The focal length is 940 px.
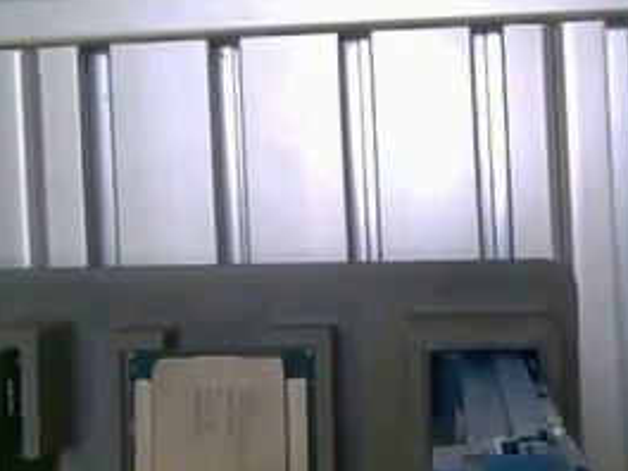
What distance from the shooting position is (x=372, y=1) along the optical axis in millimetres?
278

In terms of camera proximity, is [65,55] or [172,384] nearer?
[172,384]

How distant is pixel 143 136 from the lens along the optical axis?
0.950ft

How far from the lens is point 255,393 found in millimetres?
264

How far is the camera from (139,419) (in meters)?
0.270

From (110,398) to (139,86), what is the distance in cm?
9.2

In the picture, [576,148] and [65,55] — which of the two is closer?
[576,148]

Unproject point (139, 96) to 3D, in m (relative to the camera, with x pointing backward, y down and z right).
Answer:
(-0.290, -0.042, -0.051)

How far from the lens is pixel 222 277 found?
0.279 meters

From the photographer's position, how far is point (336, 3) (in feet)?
0.916

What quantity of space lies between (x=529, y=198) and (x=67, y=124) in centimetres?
14.0

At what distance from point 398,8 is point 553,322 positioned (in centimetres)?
10.3

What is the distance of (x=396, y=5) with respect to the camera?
277 millimetres

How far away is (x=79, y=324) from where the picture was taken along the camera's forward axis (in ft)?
0.933

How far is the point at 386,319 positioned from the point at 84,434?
0.094 metres

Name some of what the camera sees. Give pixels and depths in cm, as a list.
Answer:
- small square silvery chip [227,426]: 26.5 cm
- tray [358,308]: 27.3 cm

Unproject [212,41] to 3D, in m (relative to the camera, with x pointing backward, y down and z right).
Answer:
(-0.287, -0.059, -0.030)
